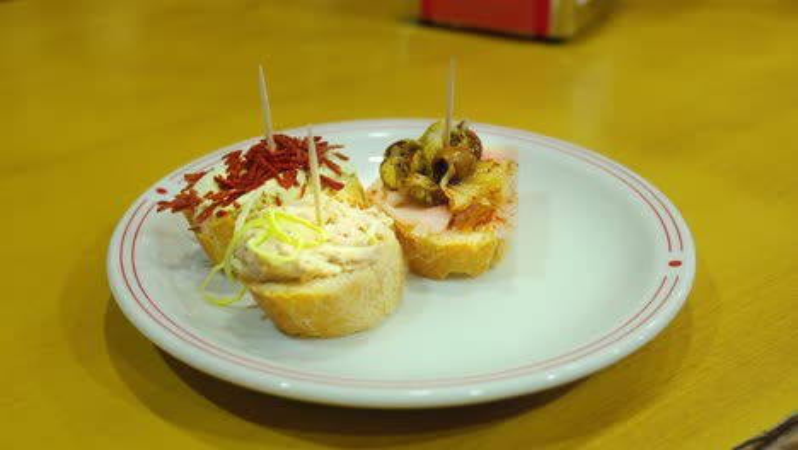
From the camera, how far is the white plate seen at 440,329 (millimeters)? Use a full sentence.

Relative to the camera, the white plate seen at 440,329 sits at a depth of 527 mm.

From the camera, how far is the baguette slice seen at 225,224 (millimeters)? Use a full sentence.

Relative to the camera, the baguette slice seen at 225,224 sits at a depth of 550 mm.

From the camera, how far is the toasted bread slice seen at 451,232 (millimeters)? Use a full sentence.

Relative to the camera, the toasted bread slice seen at 451,232 sits at a depth of 567 mm.

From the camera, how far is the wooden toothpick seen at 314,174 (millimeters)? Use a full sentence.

Relative to the camera, the wooden toothpick seen at 314,174 sits at a depth of 519 mm.

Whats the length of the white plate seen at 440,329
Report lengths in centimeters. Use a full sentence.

The longest side of the white plate seen at 440,329 is approximately 22.0 cm.

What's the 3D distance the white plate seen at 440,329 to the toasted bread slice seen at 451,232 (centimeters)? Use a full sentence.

distance from the white plate seen at 440,329 to the toasted bread slice seen at 451,232 is roughly 5.5 cm

